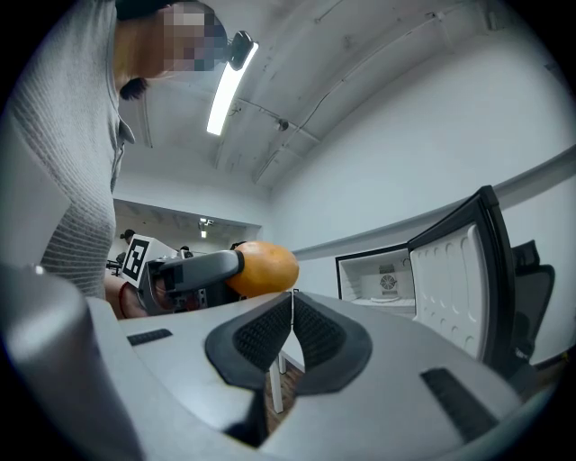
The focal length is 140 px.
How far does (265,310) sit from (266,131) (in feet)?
8.62

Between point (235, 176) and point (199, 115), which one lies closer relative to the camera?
point (199, 115)

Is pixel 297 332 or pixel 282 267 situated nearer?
pixel 297 332

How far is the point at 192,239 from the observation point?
14.659ft

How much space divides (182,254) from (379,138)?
1.80 meters

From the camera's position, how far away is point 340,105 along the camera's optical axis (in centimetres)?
145.8

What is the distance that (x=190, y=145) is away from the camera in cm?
212.8

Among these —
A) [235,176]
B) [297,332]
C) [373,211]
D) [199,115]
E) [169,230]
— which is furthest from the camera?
[169,230]

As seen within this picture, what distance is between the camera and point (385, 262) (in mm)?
680

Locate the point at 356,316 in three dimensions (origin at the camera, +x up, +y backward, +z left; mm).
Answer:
(-51, -66, -39)

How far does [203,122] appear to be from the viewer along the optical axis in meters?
1.78

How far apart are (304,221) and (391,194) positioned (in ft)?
3.95

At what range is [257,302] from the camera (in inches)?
3.46

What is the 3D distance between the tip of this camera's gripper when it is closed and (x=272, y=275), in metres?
0.02

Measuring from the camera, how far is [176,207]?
6.315 feet

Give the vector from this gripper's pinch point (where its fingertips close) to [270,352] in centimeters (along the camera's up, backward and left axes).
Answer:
(-3.5, 3.1, 0.7)

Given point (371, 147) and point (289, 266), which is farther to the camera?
point (371, 147)

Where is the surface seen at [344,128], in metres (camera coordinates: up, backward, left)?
(1.392, -1.589, -0.767)

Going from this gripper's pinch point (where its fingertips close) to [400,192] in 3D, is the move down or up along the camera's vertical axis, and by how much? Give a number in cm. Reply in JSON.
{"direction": "up", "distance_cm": 36.0}

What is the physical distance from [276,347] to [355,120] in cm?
221.1

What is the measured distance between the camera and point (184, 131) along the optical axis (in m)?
1.83

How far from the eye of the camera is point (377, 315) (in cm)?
6.3

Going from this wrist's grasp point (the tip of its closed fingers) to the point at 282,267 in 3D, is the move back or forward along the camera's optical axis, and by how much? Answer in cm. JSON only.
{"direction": "forward", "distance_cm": 2.1}

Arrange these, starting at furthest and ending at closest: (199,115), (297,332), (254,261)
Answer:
(199,115) → (254,261) → (297,332)

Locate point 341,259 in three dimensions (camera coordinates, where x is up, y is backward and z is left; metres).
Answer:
(-0.178, -0.712, -0.286)

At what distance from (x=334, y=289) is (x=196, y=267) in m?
1.66

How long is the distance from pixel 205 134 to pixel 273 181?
5.562 ft
